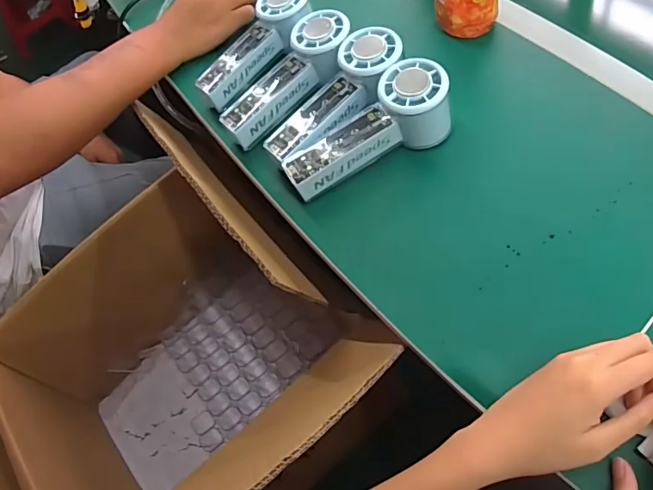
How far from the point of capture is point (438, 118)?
432mm

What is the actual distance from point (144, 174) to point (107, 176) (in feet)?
0.216

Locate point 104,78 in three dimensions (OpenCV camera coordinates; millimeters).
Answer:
(-243, -164, 512)

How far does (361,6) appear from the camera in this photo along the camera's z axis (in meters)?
0.565

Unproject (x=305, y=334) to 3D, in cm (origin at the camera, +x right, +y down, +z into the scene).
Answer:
(-3.3, 13.5, 79.4)

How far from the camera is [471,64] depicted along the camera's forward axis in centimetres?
49.0

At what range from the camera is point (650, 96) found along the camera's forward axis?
1.356 feet

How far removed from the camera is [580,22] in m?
0.774

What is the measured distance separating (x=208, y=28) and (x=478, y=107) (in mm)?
319

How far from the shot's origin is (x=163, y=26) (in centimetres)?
54.7

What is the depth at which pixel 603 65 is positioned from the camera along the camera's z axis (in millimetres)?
447

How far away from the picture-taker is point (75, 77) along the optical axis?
0.498 metres

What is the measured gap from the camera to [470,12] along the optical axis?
1.526 ft

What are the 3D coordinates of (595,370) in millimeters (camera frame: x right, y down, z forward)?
(152, 80, 276)
